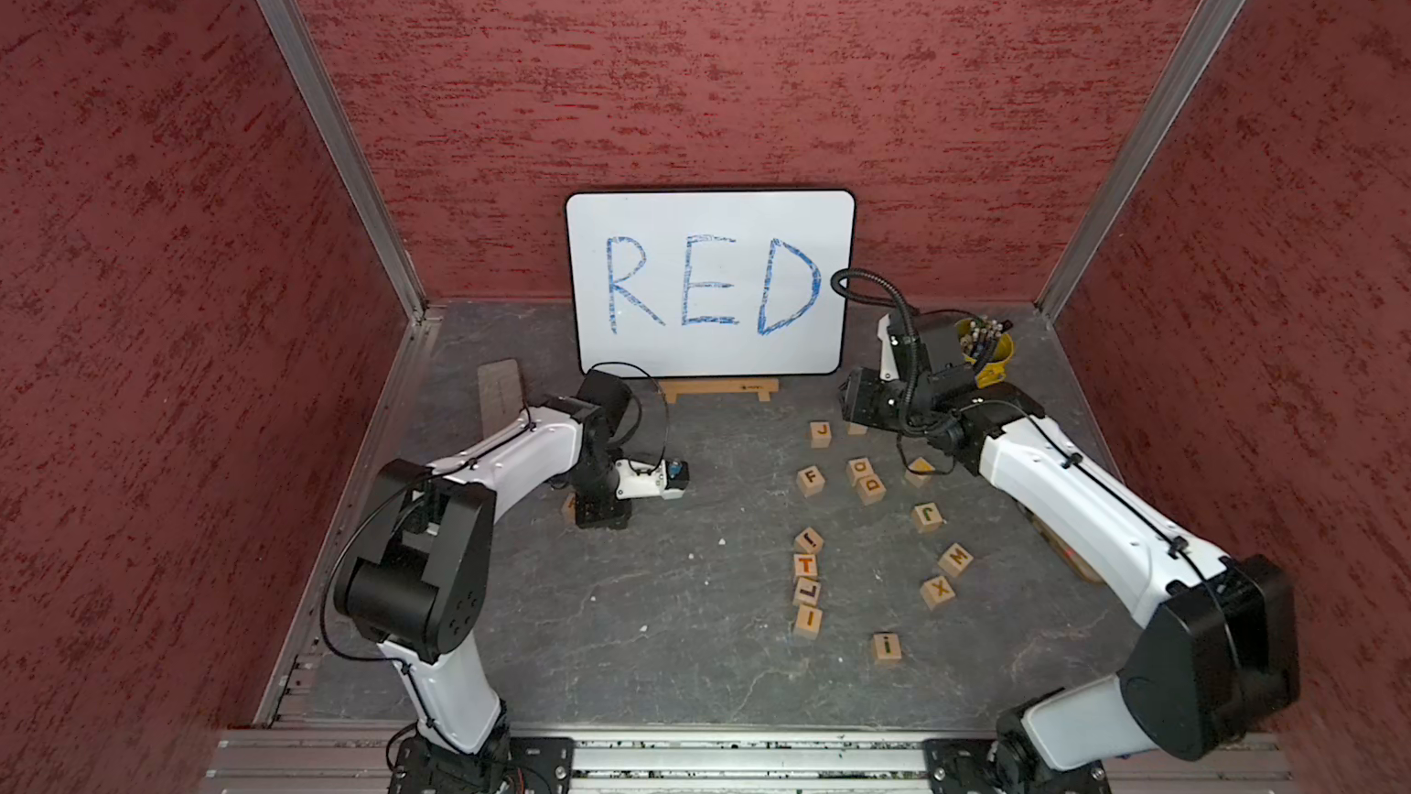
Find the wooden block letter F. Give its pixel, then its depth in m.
(812, 482), 0.967 m
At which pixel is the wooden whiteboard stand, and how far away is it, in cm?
(673, 388), 104.6 cm
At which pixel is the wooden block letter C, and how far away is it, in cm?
(926, 517), 93.2 cm
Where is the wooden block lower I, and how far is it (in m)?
(810, 617), 0.843 m
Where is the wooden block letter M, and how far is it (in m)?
(956, 558), 0.899 m
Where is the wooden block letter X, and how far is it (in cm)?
(934, 592), 86.7 cm
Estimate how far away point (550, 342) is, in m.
1.177
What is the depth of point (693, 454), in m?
1.029
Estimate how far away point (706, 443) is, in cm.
104.3
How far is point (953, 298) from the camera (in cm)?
127.3
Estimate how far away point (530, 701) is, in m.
0.809
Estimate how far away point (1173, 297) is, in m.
0.954
